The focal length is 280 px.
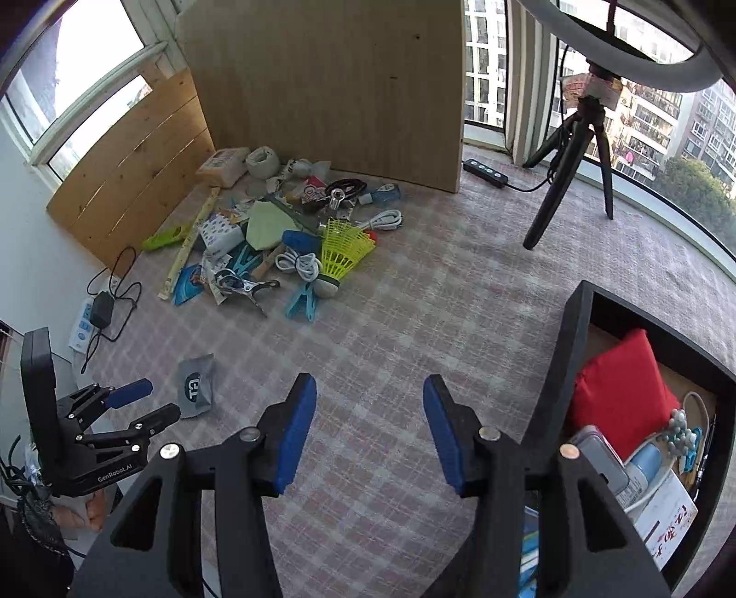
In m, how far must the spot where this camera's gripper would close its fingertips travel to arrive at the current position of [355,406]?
0.131

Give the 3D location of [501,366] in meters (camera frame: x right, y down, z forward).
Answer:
(0.121, 0.055, 0.236)

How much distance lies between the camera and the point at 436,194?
346 mm

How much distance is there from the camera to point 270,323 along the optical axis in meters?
0.307

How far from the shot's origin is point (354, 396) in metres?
0.252

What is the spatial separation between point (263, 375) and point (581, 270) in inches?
14.75

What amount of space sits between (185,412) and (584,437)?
40.5 cm

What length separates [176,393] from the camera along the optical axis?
0.290m

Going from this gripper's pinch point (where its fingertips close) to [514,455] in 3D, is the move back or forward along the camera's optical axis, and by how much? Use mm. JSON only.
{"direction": "back", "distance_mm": 64}

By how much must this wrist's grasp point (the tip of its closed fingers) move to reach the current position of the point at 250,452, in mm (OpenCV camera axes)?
(-34, 5, -62)

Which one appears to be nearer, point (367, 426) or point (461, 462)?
point (461, 462)

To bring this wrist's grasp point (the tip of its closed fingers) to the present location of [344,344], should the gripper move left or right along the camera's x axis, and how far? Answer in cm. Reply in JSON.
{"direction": "left", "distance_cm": 2.6}

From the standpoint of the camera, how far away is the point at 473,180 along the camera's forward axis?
34.8 centimetres

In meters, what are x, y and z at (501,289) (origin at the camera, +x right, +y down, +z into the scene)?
(0.136, -0.017, 0.267)

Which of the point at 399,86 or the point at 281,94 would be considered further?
the point at 281,94

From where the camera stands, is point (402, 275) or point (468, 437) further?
point (402, 275)

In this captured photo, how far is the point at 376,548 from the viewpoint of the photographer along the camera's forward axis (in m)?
0.181

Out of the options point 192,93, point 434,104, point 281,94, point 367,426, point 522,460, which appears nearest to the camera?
point 522,460

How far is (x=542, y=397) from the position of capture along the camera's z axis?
20.7cm

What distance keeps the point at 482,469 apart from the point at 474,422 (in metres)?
0.021

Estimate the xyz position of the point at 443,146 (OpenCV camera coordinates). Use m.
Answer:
(0.091, -0.193, 0.297)

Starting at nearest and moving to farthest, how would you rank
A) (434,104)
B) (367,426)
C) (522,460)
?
(522,460), (367,426), (434,104)

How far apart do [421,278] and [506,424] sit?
0.169 m

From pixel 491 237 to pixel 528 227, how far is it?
0.184 ft

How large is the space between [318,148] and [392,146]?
0.131 m

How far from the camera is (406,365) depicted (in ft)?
0.840

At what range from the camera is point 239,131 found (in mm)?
436
